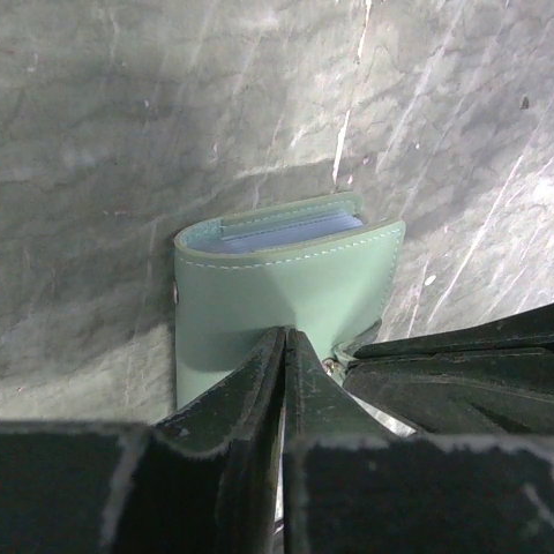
[request] Am I, at my fingertips, closer than 0.04 m to the green wallet? True or false?
[reply] true
